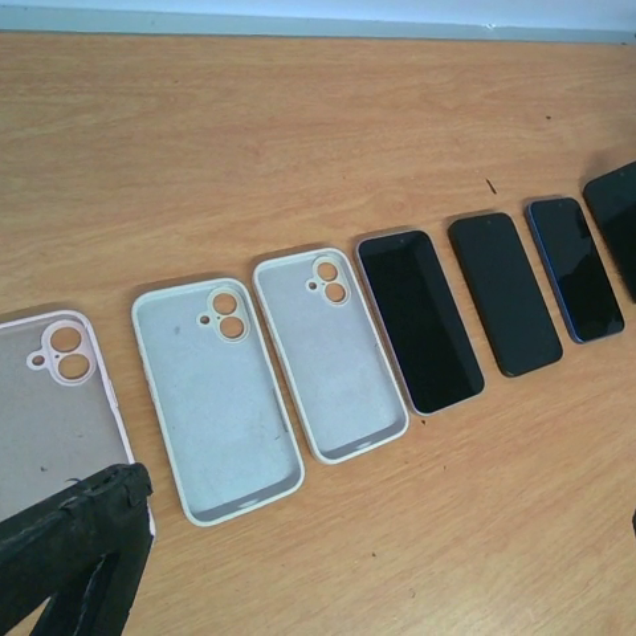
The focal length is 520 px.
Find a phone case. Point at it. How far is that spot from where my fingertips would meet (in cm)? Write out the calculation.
Where the fingertips would meet: at (394, 497), depth: about 9.5 cm
Phone case: at (351, 410), depth: about 37.0 cm
Ahead = object depth - fingertip depth = 37.0 - 9.5 = 27.5 cm
Right of the fingertips: about -2.8 cm
Down from the fingertips: about 3.4 cm
Total distance = sqrt(ahead^2 + right^2 + down^2) = sqrt(27.5^2 + (-2.8)^2 + 3.4^2) = 27.9 cm
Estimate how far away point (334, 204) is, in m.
0.422
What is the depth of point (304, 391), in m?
0.359
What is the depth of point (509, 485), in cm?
40.8
